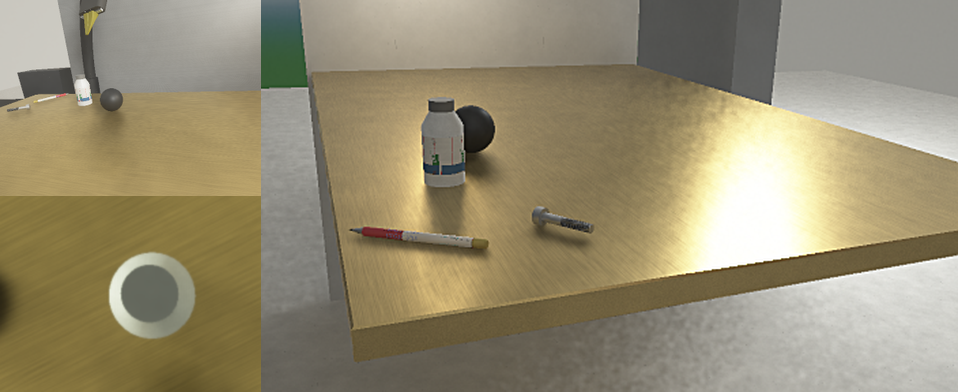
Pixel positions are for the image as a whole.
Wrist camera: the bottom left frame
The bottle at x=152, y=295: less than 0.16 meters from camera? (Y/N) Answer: N
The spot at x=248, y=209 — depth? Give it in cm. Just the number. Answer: 39.3
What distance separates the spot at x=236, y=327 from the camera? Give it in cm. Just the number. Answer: 39.1
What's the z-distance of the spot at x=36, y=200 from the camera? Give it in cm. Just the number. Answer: 40.5
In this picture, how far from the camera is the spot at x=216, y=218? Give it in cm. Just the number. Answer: 39.5
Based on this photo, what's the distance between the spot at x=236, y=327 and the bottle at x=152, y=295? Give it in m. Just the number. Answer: 0.116
